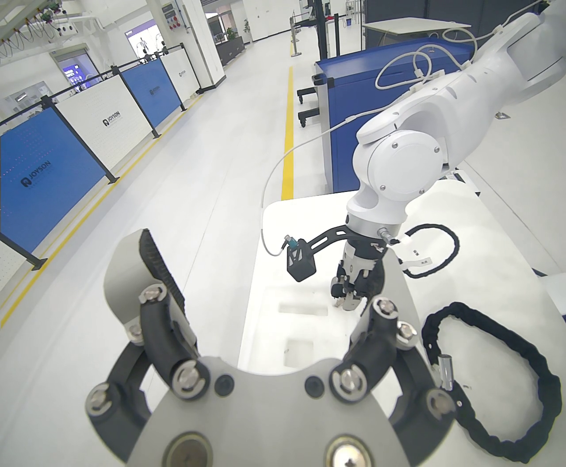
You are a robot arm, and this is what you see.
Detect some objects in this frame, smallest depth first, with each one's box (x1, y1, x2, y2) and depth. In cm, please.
1. white board: [238, 180, 566, 467], 40.9 cm
2. blue metal cabinet: [314, 38, 473, 192], 89.9 cm
3. black stanchion post: [41, 96, 119, 184], 212.6 cm
4. white barrier panel: [57, 77, 151, 169], 287.2 cm
5. blue barrier panel: [122, 60, 181, 127], 374.3 cm
6. white barrier panel: [161, 49, 199, 102], 448.0 cm

